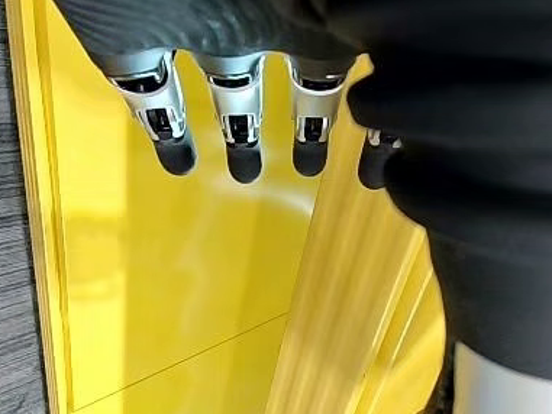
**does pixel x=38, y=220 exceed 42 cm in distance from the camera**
Yep

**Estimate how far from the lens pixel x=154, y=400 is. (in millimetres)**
735 mm

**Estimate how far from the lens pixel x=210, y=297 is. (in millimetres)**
747 mm

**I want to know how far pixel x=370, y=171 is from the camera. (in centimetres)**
16.3 cm

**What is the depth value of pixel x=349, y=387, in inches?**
9.0 in

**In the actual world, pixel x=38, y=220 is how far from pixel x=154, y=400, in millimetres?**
384 mm

